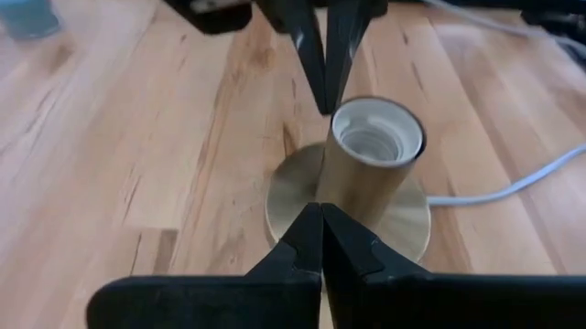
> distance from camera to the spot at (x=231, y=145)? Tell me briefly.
The z-distance from the camera to the spot at (x=231, y=145) is 0.214 m.
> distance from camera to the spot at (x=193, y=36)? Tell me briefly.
The z-distance from the camera to the spot at (x=193, y=36) is 0.298 m.
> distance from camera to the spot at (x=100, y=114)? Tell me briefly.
The z-distance from the camera to the spot at (x=100, y=114) is 0.225 m.
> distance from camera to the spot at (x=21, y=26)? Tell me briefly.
The z-distance from the camera to the spot at (x=21, y=26) is 0.270 m.
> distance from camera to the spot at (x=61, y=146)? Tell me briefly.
The z-distance from the camera to the spot at (x=61, y=146) is 0.204 m.
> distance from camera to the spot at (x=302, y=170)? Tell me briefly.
The z-distance from the camera to the spot at (x=302, y=170) is 0.180 m.
